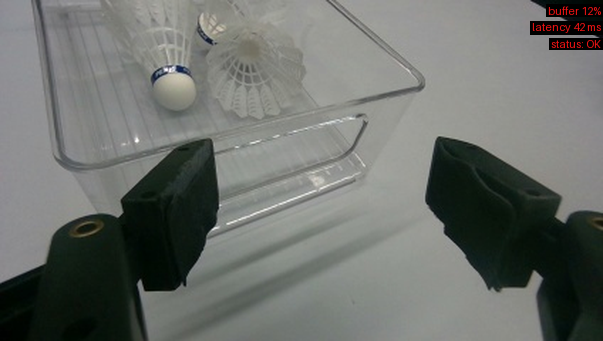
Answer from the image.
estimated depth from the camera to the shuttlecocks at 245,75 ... 9.4 inches.
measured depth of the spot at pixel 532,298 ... 7.0 inches.
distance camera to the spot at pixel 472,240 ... 3.3 inches.
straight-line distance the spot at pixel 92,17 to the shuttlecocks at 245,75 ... 6.0 inches.
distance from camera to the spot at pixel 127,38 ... 7.8 inches.
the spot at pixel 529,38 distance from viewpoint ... 18.0 inches.
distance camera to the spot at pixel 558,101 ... 13.5 inches.
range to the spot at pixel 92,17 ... 10.4 inches.
